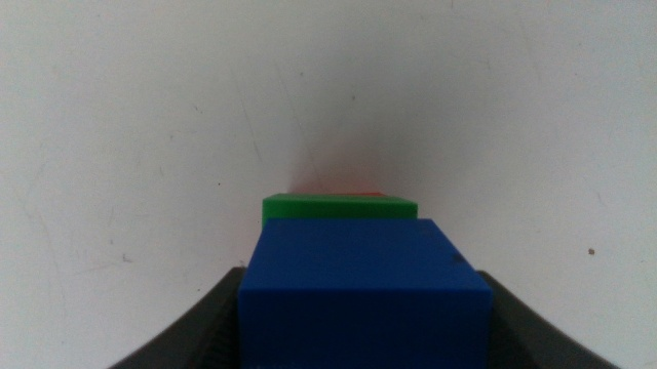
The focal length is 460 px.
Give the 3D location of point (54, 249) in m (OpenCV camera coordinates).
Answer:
(-0.145, 0.035, 0.247)

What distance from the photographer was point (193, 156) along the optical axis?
0.249 metres

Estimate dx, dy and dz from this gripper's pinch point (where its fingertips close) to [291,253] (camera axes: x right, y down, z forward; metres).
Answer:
(-0.017, -0.011, 0.015)

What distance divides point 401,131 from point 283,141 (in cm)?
6.5

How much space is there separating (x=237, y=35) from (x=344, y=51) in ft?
0.191

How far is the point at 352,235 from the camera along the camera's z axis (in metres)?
0.156

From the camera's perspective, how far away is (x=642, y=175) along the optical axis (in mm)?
260

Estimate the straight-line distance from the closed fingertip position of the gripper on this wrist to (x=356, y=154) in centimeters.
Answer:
14.5

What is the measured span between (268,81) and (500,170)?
0.136 meters

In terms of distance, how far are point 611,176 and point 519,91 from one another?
7.0 centimetres

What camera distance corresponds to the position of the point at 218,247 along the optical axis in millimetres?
251

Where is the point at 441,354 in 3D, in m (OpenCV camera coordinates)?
(0.028, 0.042, 0.114)

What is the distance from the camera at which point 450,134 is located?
257mm

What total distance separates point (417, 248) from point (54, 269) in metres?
0.203

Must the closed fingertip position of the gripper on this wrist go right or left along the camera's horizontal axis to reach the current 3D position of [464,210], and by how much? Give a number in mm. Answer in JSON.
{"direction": "right", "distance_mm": 68}

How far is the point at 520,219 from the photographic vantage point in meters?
0.258

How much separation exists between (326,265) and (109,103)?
0.178 metres

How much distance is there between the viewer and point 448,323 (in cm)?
11.3

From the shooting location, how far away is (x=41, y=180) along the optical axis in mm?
245

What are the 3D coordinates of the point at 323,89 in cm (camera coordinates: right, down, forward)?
(-0.3, -5.1, 25.4)

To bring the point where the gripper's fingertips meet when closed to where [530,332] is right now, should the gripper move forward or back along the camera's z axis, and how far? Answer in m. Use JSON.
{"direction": "back", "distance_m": 0.033}

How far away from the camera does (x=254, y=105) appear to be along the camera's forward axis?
0.822 feet
